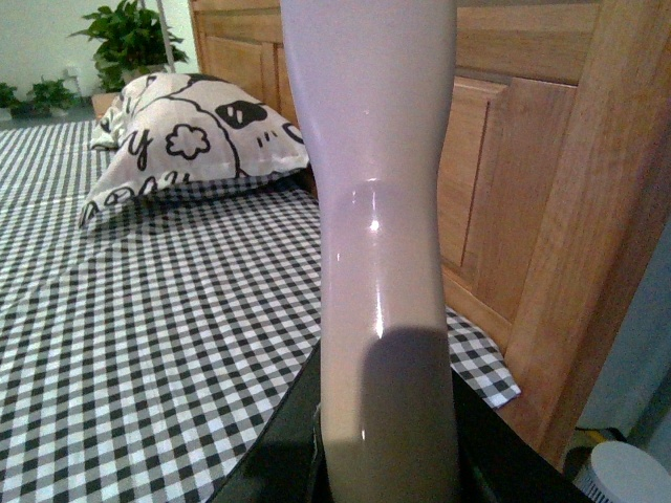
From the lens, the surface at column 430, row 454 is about 6.5 centimetres away.
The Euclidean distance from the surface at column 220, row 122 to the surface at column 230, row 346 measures 43.9 centimetres.
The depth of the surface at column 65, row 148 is 107.9 centimetres.
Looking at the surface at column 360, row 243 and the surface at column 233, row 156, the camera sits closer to the surface at column 360, row 243.
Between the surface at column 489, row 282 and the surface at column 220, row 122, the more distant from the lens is the surface at column 220, row 122.
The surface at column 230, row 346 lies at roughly 42.9 centimetres from the camera.
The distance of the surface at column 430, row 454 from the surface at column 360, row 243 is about 3.6 centimetres.
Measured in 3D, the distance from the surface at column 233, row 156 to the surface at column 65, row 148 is 65.7 centimetres.
